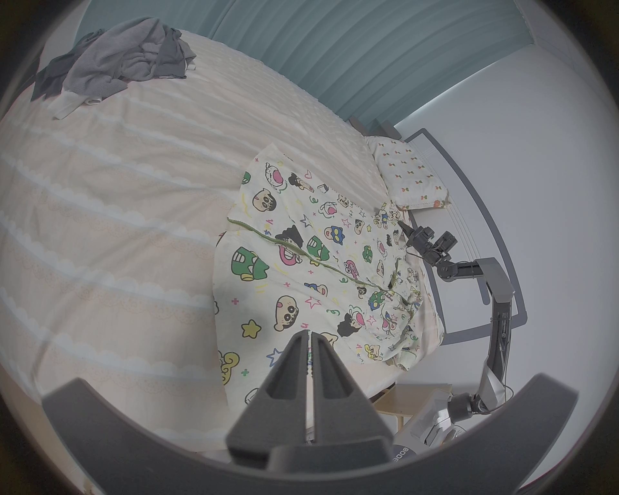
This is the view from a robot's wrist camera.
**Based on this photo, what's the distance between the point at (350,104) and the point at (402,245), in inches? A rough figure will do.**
Roughly 54 in.

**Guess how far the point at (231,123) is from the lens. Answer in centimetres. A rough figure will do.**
Roughly 29 cm.

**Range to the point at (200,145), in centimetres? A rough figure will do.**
Roughly 23 cm.

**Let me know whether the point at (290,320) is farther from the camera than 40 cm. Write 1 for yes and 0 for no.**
0

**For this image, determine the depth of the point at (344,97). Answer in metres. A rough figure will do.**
Roughly 1.09 m.

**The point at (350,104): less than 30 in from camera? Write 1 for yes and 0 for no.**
0

